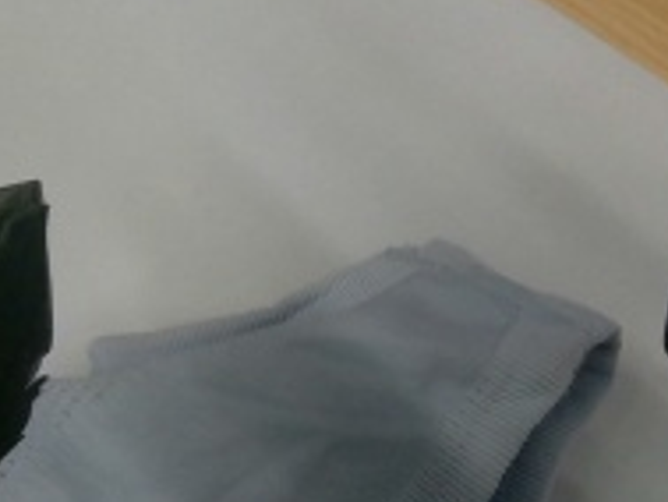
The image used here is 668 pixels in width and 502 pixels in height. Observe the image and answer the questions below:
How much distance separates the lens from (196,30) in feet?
0.85

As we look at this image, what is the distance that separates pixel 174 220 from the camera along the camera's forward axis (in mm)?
227

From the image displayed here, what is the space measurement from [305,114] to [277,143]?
0.045ft

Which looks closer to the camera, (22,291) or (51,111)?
(22,291)

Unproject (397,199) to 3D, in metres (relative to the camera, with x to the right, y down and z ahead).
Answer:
(0.018, -0.015, 0.227)

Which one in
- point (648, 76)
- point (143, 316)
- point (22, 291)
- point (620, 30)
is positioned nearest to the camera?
point (22, 291)

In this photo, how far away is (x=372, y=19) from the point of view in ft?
0.84

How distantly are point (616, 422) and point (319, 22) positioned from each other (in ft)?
0.50

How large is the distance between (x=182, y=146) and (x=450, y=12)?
0.10 meters

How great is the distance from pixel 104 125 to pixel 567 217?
5.71 inches

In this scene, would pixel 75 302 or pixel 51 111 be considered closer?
pixel 75 302

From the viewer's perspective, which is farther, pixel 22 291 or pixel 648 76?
pixel 648 76

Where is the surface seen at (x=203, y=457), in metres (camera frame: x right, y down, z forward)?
(-0.030, 0.047, 0.180)

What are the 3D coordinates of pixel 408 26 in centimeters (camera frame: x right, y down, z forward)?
(2.5, -7.5, 25.5)

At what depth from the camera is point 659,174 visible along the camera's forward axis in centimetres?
22.7

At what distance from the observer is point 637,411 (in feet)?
0.66

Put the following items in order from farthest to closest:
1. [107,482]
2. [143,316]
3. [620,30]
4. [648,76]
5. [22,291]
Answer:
[620,30], [648,76], [143,316], [107,482], [22,291]

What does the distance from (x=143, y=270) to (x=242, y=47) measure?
3.35 inches

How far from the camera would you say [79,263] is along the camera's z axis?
0.22 meters

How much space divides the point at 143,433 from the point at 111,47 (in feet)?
0.45

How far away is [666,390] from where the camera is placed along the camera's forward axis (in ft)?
0.66

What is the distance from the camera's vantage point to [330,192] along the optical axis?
0.23m

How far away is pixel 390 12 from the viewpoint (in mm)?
258
